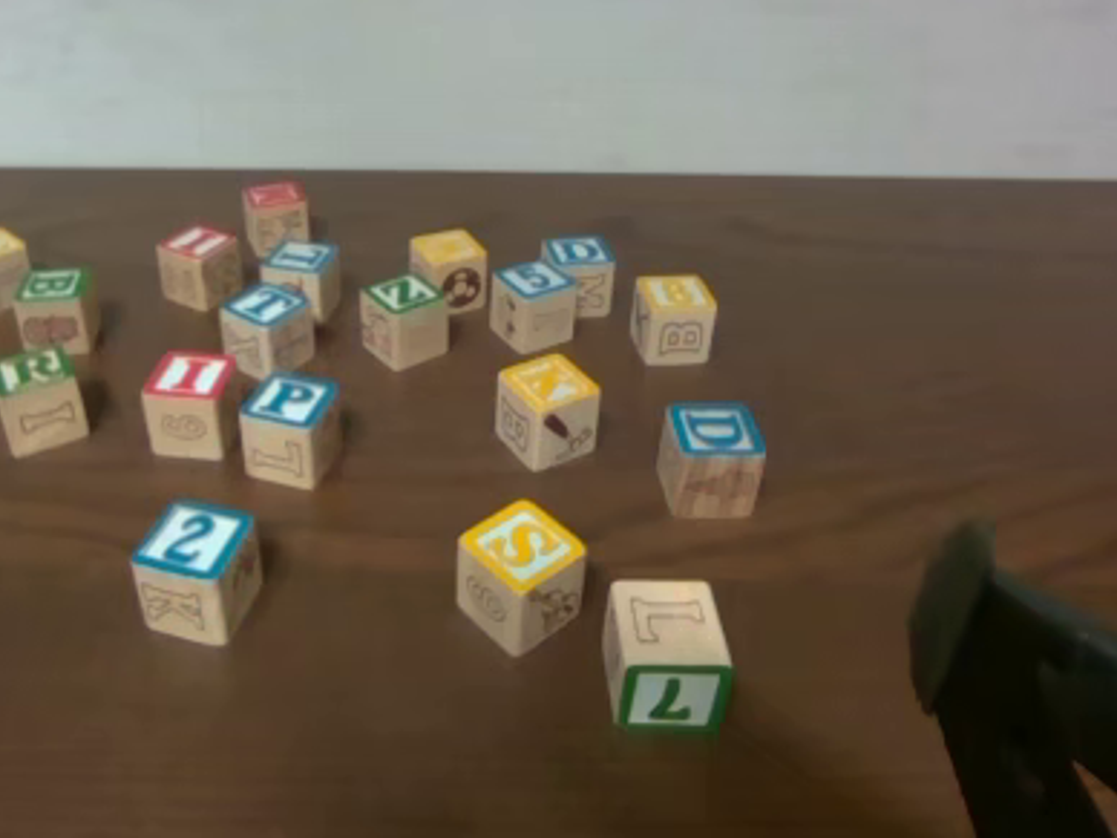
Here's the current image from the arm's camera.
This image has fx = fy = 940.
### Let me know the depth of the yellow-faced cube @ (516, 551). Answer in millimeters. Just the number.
282

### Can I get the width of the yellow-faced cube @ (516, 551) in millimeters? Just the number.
40

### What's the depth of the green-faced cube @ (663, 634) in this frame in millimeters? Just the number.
259

